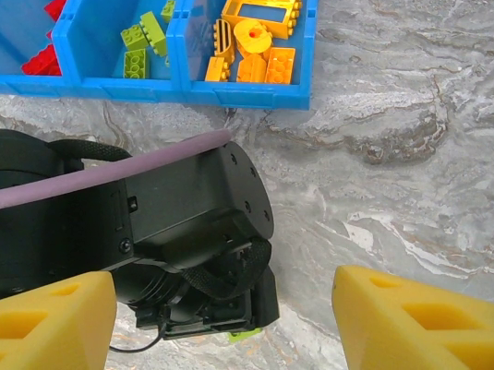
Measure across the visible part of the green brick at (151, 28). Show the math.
Actual span ~ 7.2 cm
Edges: (144, 13), (165, 56)
Span in the image = sqrt((165 - 144)**2 + (56 - 13)**2) = 48 px
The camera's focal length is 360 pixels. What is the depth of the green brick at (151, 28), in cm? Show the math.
Depth = focal length * actual span / span in the image = 360 * 7.2 / 48 = 54.0 cm
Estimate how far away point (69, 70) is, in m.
0.460
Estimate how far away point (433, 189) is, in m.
0.386
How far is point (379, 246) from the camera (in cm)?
37.2
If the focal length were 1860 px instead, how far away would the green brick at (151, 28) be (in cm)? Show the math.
Depth = focal length * actual span / span in the image = 1860 * 7.2 / 48 = 279.0 cm
